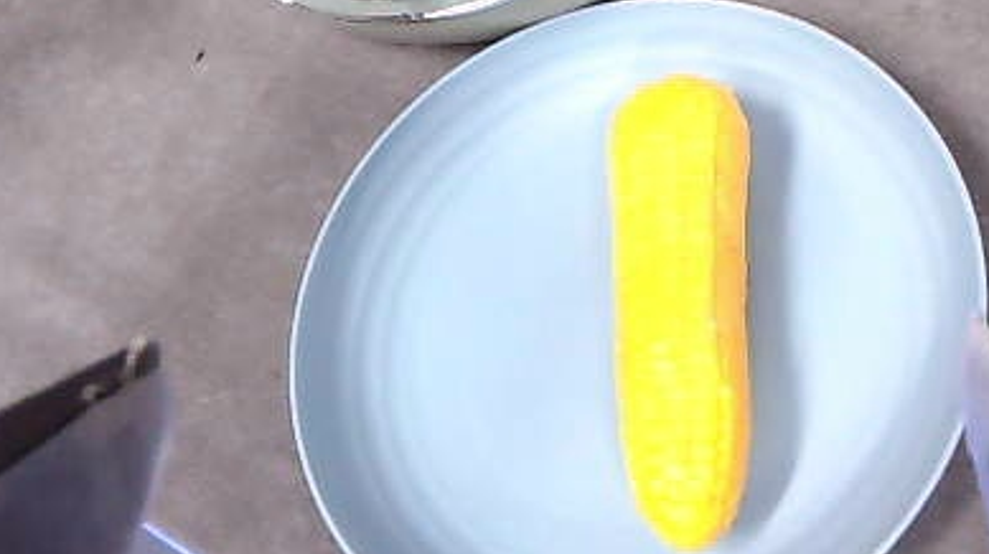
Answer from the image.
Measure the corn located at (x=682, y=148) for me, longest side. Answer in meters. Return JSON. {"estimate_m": 0.13}
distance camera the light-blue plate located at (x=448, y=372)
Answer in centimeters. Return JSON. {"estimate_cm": 35}
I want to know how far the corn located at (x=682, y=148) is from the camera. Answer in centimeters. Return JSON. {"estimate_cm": 32}
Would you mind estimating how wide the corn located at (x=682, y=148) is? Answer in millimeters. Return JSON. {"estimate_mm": 34}
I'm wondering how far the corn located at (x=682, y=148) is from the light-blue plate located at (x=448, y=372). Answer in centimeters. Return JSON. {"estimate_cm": 10}
